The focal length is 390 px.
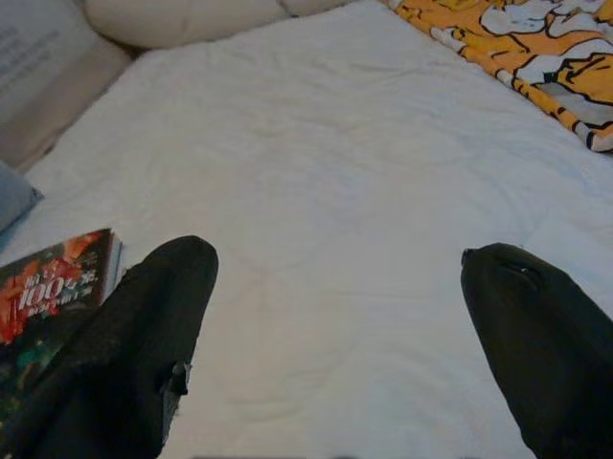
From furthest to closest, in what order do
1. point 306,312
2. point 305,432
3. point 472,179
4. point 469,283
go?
1. point 472,179
2. point 306,312
3. point 305,432
4. point 469,283

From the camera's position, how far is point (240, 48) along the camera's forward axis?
916 mm

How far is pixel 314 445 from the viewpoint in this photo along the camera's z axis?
261 millimetres

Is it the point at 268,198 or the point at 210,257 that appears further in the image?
the point at 268,198

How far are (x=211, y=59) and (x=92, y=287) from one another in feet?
2.262

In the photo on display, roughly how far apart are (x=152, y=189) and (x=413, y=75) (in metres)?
0.438

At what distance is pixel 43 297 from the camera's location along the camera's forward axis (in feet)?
1.254

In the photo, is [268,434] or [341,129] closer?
[268,434]

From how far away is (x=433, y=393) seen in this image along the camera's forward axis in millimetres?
268

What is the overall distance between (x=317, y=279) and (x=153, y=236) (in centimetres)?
20.9

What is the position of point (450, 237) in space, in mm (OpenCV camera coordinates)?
(129, 5, 361)

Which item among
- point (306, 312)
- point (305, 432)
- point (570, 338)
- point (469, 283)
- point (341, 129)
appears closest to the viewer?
point (570, 338)

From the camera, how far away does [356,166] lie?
1.550 feet

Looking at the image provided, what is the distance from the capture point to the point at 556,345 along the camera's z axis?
0.067 m

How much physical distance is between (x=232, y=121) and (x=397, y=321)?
45.5cm

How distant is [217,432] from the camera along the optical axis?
0.274 metres

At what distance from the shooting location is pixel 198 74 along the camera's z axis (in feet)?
2.767

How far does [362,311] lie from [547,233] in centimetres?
17.8

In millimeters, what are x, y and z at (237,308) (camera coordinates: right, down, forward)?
(-64, 67, 345)

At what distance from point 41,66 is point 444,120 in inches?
31.08

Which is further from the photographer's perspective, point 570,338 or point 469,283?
point 469,283

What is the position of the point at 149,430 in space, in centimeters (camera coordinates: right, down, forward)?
(-2.8, 3.4, 6.7)

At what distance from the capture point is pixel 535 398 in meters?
0.073
